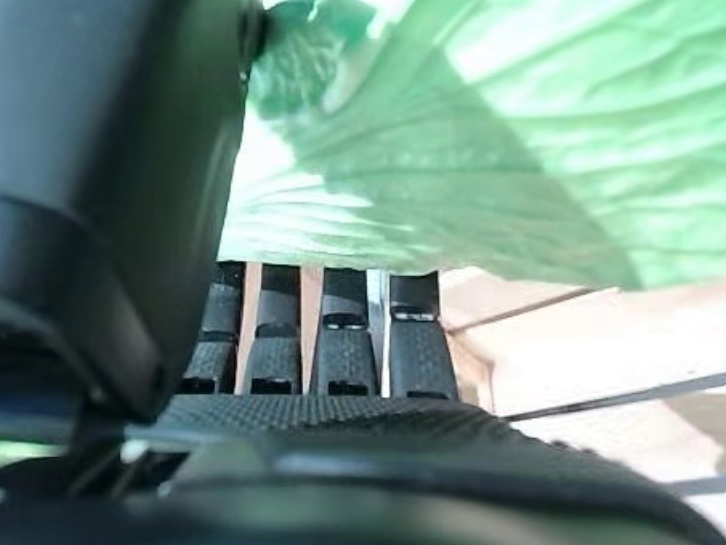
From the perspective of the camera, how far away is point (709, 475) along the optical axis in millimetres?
316

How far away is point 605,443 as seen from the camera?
36.0 centimetres

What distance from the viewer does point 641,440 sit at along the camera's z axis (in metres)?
0.348

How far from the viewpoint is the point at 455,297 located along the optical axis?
374 millimetres
